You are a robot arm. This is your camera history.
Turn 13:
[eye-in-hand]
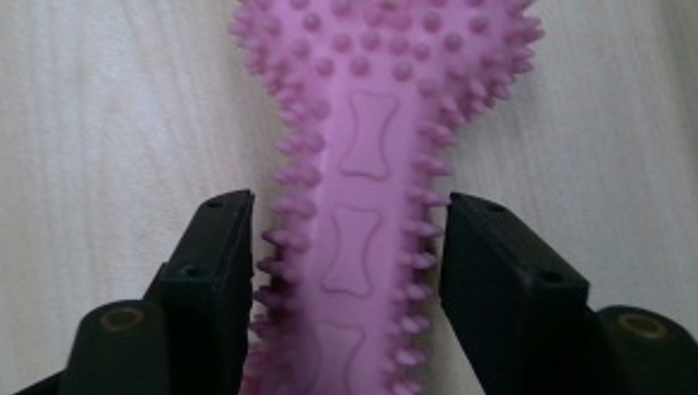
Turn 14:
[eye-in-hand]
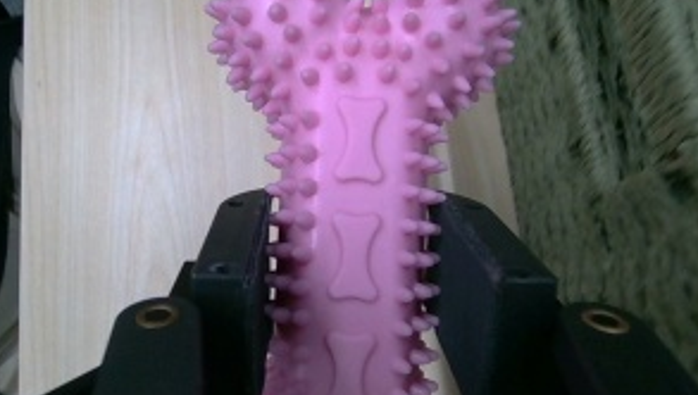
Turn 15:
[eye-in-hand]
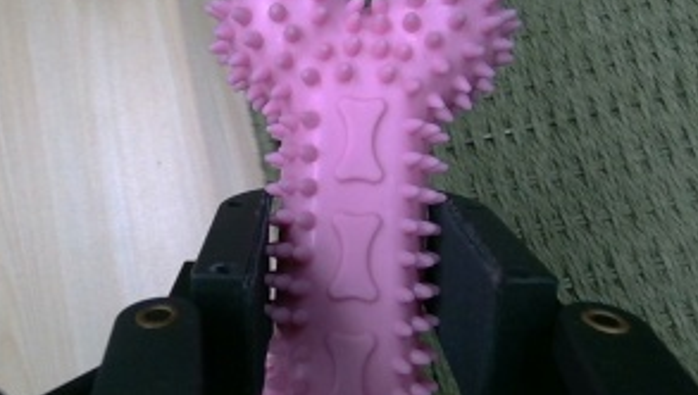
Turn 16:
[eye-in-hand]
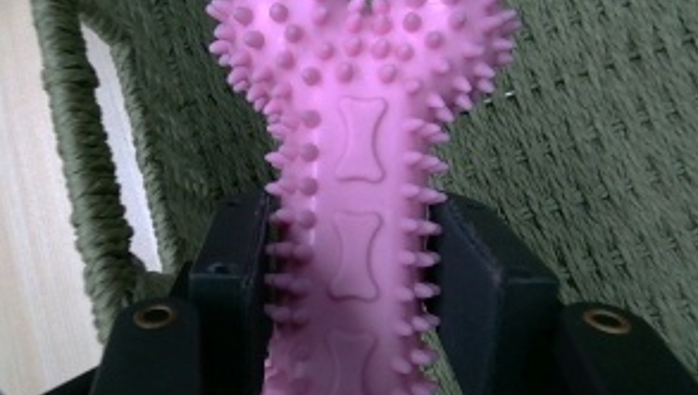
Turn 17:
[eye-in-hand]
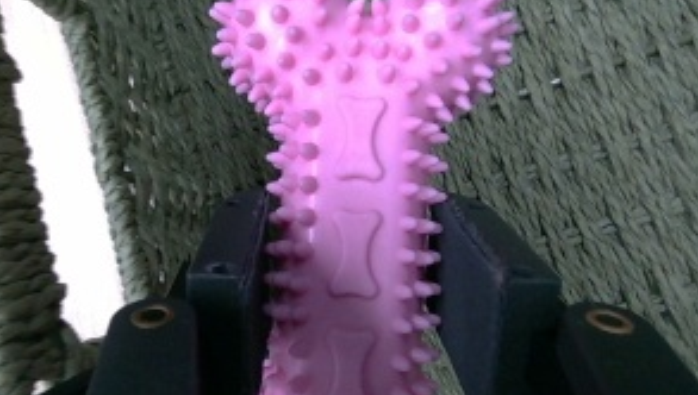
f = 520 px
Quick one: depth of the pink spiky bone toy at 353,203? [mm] 76
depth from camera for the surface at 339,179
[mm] 76
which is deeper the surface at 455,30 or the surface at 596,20 surface at 596,20
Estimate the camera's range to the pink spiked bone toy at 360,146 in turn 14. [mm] 75
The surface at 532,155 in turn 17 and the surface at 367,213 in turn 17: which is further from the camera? surface at 532,155 in turn 17
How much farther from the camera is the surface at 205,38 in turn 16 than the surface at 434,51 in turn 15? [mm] 162
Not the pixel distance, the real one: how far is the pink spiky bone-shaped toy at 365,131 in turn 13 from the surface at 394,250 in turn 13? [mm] 18
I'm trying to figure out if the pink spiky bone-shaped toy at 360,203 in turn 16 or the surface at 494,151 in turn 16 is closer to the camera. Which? pink spiky bone-shaped toy at 360,203 in turn 16
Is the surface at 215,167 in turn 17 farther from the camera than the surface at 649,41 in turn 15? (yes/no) No
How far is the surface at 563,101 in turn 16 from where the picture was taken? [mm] 229
